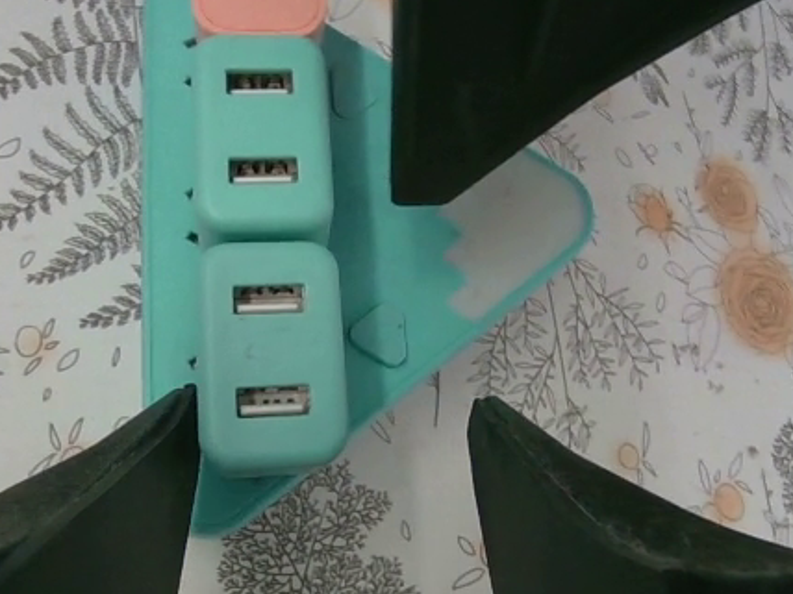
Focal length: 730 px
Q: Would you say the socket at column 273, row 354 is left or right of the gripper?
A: left
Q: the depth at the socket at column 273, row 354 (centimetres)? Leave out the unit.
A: 12.5
